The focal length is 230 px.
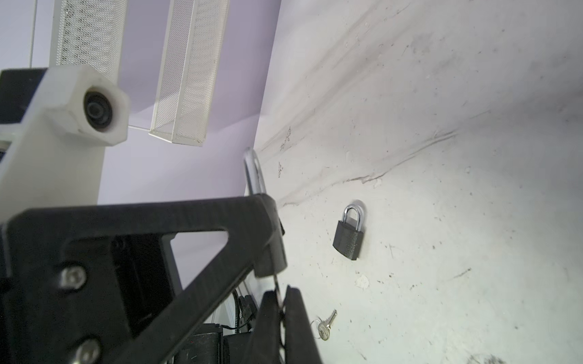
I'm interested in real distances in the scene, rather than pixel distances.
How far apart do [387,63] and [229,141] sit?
1.457ft

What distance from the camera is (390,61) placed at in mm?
238

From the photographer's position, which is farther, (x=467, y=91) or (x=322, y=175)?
(x=322, y=175)

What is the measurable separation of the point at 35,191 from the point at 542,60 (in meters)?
0.274

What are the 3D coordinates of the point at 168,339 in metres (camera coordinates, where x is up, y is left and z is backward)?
(-0.044, 0.037, -0.068)

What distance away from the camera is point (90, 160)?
0.116 metres

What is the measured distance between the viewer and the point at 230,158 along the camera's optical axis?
0.607 m

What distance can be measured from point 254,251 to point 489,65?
0.199 metres

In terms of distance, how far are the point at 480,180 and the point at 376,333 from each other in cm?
15.0

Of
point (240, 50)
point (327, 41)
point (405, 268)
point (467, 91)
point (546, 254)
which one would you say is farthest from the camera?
point (240, 50)

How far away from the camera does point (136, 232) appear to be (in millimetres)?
74

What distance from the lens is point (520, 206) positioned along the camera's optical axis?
14.5 cm

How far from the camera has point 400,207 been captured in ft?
0.694

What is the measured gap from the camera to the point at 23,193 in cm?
8.9

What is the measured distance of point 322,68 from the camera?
1.131ft

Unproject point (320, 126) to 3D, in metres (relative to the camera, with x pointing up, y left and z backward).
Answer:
(0.077, -0.040, -0.332)

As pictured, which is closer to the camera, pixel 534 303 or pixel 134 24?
pixel 534 303

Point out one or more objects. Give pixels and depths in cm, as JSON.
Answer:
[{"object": "key", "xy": [326, 322], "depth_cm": 27.4}, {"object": "table", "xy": [452, 255], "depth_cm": 17.3}]
